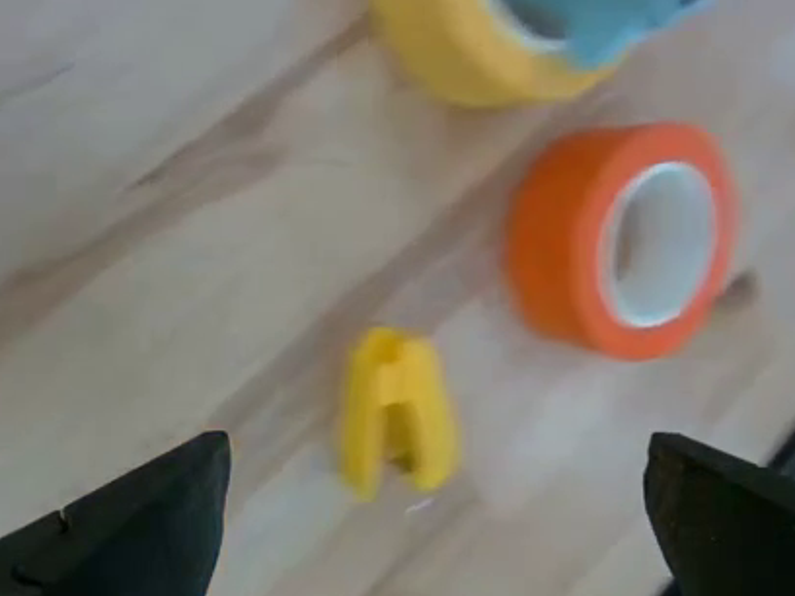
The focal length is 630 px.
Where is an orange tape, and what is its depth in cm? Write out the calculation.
Location: (591, 224)
Opposite edges: (598, 349), (642, 128)
Size in the image = sqrt((642 - 598)**2 + (349 - 128)**2) = 225 px
True size ~ 5.4 cm
Distance = focal length * true size / size in the image = 630 * 5.4 / 225 = 15.1 cm
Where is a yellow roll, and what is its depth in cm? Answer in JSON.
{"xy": [466, 49], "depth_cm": 12.5}
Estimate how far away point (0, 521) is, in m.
0.121
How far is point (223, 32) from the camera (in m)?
0.121
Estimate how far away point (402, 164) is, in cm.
14.6
